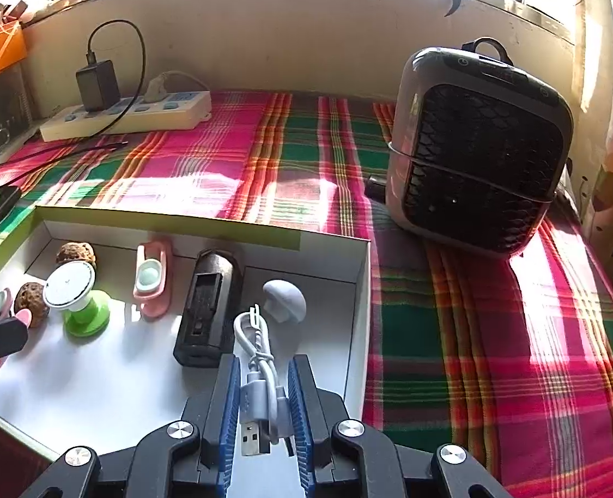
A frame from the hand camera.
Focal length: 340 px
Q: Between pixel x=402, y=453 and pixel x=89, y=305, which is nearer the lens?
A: pixel x=402, y=453
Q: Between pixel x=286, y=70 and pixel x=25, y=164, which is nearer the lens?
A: pixel x=25, y=164
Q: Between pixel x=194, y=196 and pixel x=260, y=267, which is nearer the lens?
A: pixel x=260, y=267
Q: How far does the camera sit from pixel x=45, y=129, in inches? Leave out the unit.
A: 14.0
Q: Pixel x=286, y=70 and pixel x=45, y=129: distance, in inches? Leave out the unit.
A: 14.3
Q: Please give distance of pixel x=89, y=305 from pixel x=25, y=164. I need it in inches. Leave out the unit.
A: 13.0
